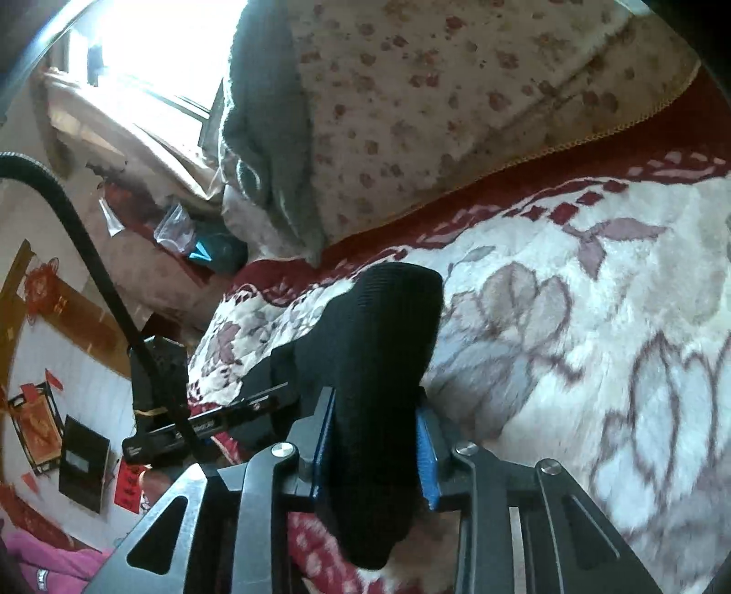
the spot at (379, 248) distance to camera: 17.1in.
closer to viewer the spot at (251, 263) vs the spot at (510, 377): The spot at (510, 377).
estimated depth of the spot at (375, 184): 16.9in.
